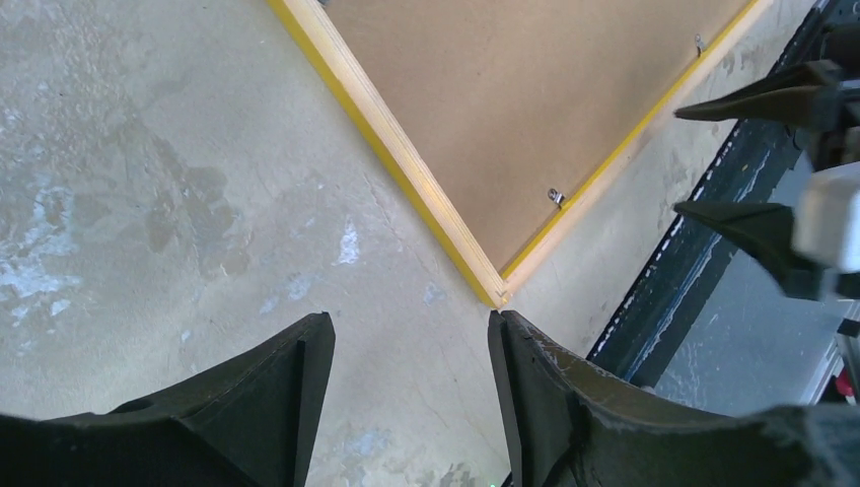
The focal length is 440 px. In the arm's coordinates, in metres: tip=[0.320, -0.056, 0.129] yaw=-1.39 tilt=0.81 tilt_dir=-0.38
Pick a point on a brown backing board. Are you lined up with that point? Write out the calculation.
Brown backing board: pixel (520, 81)
Spot straight below the gripper: (320, 259)
Error right in the image ~ 0.141 m
Error up in the image ~ 0.111 m
Image right, in the arm's axes = (cos(yaw), sin(yaw)) = (cos(-1.39), sin(-1.39)) = (0.180, -0.984)
Image up, in the arm's axes = (-sin(yaw), cos(yaw)) = (0.984, 0.180)
Move = error right * image right + error up * image up = 0.141 * (0.180, -0.984) + 0.111 * (0.984, 0.180) = (0.135, -0.119) m
New position = tip + move = (0.320, -0.056) + (0.135, -0.119) = (0.455, -0.175) m
Length of the move = sqrt(0.135**2 + (-0.119)**2) = 0.180 m
Lined up (within 0.02 m)? 0.180 >= 0.02, so no
